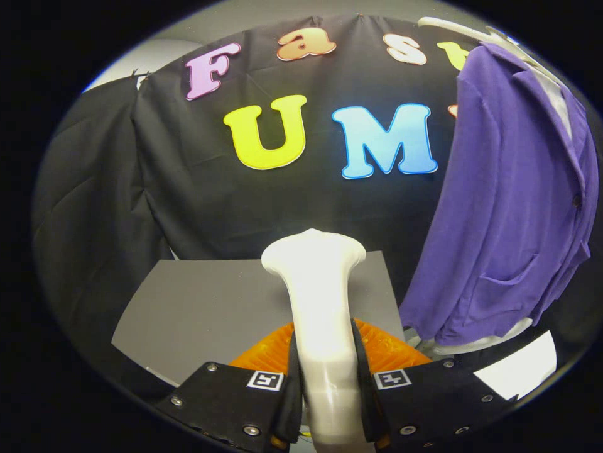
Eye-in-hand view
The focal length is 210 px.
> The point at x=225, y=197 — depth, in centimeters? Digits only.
77.8
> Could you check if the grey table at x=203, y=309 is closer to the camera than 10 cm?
No
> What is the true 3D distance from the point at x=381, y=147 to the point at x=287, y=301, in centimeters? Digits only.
65.8
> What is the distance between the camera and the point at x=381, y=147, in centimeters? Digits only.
65.0
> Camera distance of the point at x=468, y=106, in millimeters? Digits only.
126
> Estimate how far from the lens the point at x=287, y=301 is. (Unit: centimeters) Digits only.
27.8
